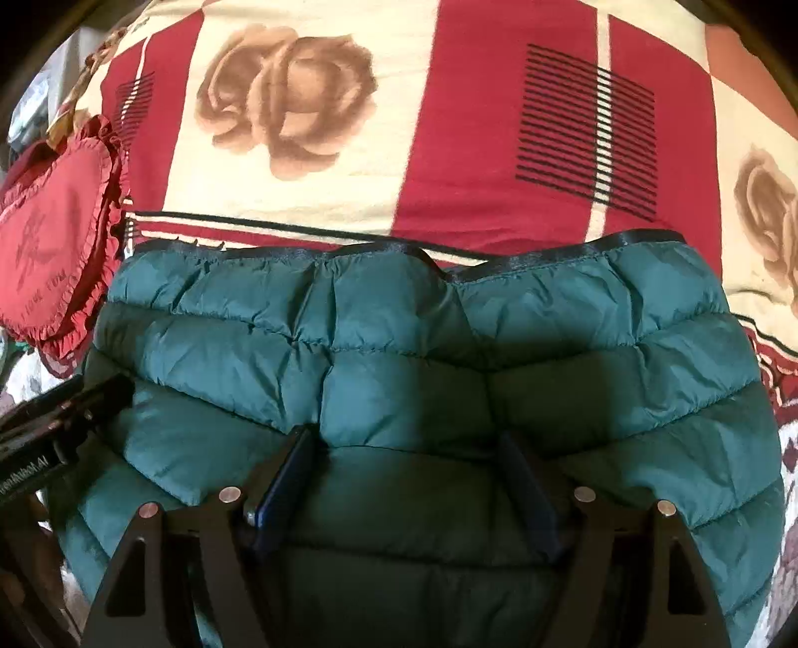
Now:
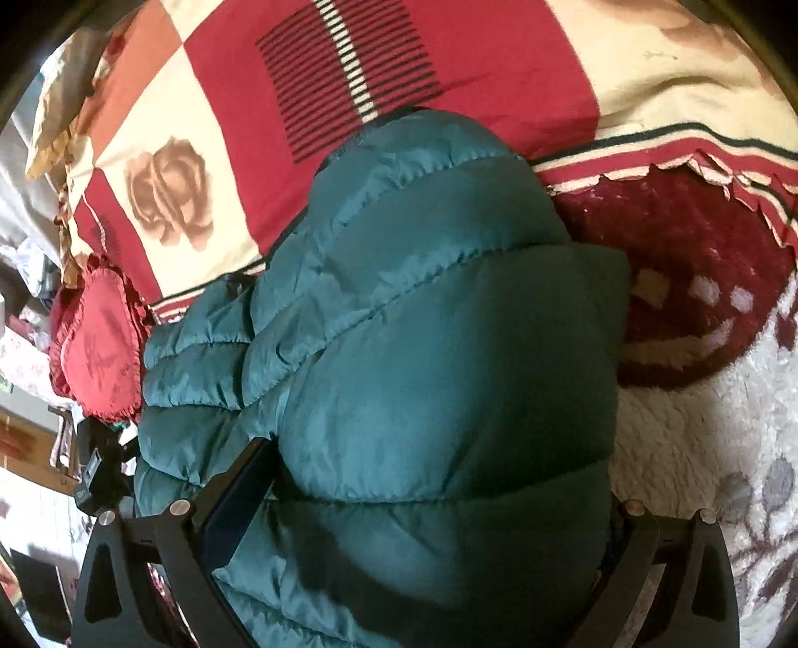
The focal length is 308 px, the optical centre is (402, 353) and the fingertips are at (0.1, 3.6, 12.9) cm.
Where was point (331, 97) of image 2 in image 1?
[576, 152]
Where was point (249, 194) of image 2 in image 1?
[426, 161]
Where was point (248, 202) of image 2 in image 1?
[419, 168]
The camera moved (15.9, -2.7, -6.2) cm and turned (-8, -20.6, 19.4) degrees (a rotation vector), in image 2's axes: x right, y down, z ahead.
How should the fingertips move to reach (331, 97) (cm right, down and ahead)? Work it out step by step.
In image 1: (576, 152)
Lens distortion: too large to triangulate
Depth by eye ~ 15.1 cm
Right of the camera ~ -4.8 cm
Down from the camera ~ -17.3 cm
Offset = (right, down, depth) - fingertips = (-4.8, -17.3, 15.1) - (0.1, 3.6, 12.9) = (-4.9, -20.9, 2.2) cm
Between the fingers? no
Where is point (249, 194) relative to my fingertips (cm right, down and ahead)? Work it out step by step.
In image 1: (426, 161)
Lens distortion: too large to triangulate
Depth by eye ~ 21.7 cm
Right of the camera ~ -13.3 cm
Down from the camera ~ -13.7 cm
Offset = (right, down, depth) - fingertips = (-13.3, -13.7, 21.7) - (0.1, 3.6, 12.9) = (-13.4, -17.3, 8.8) cm
Between the fingers? no
